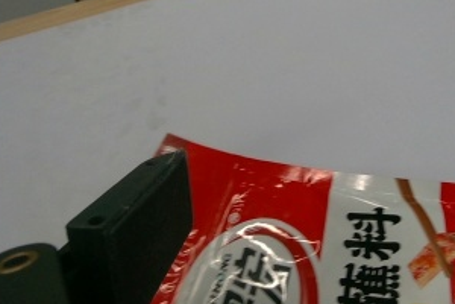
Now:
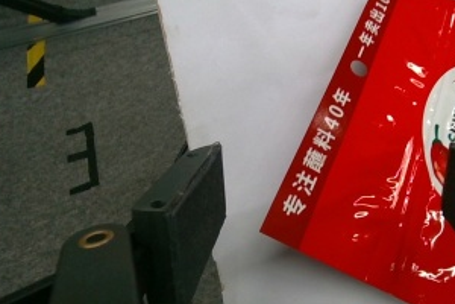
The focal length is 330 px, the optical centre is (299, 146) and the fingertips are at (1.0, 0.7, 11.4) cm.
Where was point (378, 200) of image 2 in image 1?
out of view
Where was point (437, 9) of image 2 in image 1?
[216, 170]
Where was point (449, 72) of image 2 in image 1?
[214, 241]
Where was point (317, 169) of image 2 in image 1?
out of view
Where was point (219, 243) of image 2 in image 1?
out of view
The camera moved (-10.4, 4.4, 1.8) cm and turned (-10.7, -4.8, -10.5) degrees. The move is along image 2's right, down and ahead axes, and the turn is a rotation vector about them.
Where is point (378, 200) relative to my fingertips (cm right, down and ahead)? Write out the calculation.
Same point in image 1: out of view, so can't triangulate
Depth by eye ≈ 13.0 cm
Right of the camera = (x - centre x) · depth / focal length = (378 - 299) · 13.0 / 330 = 3.1 cm
Down from the camera = (y - centre y) · depth / focal length = (200 - 146) · 13.0 / 330 = 2.1 cm
From the fingertips = (right, down, depth) - fingertips = (3.1, 2.1, 13.0) - (1.0, 0.7, 11.4) = (2.1, 1.4, 1.6) cm
Between the fingers? no
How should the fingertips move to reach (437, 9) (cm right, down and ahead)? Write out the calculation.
Same point in image 1: (216, 170)
Lens distortion: small
With the camera's turn undone = (216, 170) rotated by (10.7, 4.8, 10.5) degrees = (247, 96)
Disparity in x = 247 - 437 = -190 px
Pixels from centre = 247 - 299 = -52 px
Depth = (focal length · move right - pixels from centre · move ahead) / disparity = (330 · (-10.4) - (-52) · 1.8) / (-190) = (-3432 - (-93.6)) / (-190) = -3338.4 / (-190) = 17.6 cm
Right of the camera = (x - centre x) · depth / focal length = (437 - 299) · 17.6 / 330 = 7.4 cm
Down from the camera = (y - centre y) · depth / focal length = (9 - 146) · 17.6 / 330 = -7.3 cm
From the fingertips = (right, down, depth) - fingertips = (7.4, -7.3, 17.6) - (1.0, 0.7, 11.4) = (6.4, -8.0, 6.2) cm
Between the fingers? no
